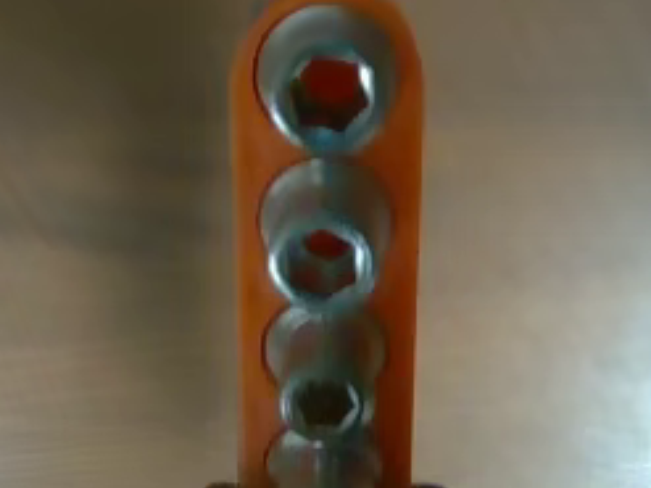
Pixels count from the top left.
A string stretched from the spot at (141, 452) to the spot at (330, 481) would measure 97 mm.
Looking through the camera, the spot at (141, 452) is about 165 mm away.
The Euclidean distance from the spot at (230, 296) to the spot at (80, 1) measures 56 mm.
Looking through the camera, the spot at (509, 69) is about 135 mm away.
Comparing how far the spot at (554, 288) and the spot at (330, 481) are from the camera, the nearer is the spot at (330, 481).
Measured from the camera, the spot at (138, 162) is 146 mm away.
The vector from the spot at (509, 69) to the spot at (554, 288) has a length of 38 mm.
